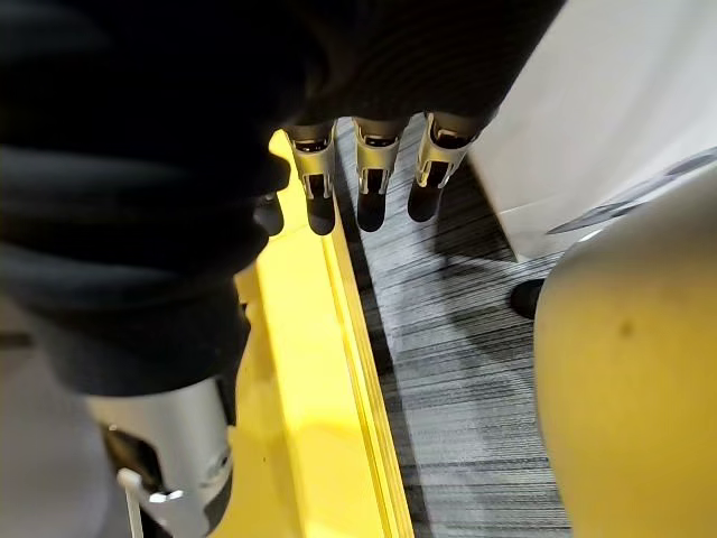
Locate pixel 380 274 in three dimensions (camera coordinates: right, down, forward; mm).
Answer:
(63, -14, 664)

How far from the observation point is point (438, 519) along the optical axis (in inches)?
22.12

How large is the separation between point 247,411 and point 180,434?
1.533 ft

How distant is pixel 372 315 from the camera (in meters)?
0.656

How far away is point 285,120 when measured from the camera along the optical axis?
0.054 m

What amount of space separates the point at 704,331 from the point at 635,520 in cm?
8.6

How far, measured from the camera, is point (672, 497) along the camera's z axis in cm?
12.3

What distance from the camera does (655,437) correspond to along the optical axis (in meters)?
0.131

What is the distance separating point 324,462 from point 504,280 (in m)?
0.388

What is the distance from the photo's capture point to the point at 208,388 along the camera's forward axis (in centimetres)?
6.2

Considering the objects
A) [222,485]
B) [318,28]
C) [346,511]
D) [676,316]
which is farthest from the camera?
[346,511]

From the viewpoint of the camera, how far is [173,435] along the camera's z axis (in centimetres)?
6.2

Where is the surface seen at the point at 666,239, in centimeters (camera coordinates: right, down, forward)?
(14.0, -1.8, 14.6)

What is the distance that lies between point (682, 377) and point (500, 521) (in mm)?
529

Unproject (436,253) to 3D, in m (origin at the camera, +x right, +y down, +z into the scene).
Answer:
(0.159, -0.050, 0.610)

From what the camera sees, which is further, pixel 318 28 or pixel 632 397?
pixel 632 397

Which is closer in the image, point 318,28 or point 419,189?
point 318,28

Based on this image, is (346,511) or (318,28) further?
(346,511)

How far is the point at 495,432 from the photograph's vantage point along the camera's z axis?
0.530 metres

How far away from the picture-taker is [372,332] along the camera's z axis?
2.147 ft

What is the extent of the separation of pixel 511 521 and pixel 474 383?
0.209 meters

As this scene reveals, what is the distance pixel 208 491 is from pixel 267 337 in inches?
16.94

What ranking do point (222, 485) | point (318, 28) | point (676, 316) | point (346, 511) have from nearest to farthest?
point (318, 28) < point (222, 485) < point (676, 316) < point (346, 511)
